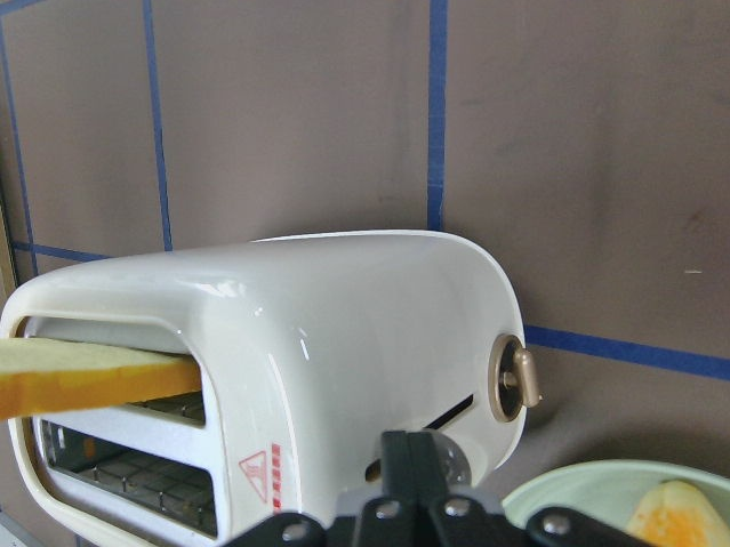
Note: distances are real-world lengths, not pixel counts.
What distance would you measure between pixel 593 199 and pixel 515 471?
0.157 meters

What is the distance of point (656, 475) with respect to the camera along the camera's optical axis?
0.799 feet

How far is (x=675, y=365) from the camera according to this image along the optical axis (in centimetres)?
24.2

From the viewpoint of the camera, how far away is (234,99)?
0.366 meters

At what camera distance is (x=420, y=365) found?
0.609 ft

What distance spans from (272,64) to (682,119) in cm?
23.9

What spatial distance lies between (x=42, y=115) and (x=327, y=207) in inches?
13.93

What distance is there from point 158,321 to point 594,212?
0.197 meters

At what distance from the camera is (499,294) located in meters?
0.251

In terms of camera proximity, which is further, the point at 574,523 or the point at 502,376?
the point at 502,376

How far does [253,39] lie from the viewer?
0.346m

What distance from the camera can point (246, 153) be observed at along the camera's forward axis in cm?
36.9

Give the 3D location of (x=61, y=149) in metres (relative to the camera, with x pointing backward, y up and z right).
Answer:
(-0.504, 0.119, -0.289)

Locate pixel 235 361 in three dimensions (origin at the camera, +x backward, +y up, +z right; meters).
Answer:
(-0.164, -0.027, -0.040)

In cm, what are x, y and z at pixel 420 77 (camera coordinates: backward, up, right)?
(-28.5, 10.6, 3.0)

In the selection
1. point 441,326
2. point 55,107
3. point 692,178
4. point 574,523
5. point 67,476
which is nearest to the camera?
point 574,523

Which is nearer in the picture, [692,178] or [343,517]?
[343,517]

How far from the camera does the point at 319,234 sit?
0.346m

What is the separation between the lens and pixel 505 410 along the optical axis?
0.229 metres

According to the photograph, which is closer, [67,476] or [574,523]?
[574,523]

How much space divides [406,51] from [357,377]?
0.198 metres

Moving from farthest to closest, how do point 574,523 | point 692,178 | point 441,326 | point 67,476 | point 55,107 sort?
point 55,107
point 67,476
point 692,178
point 441,326
point 574,523

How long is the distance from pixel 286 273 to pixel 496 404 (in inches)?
4.33
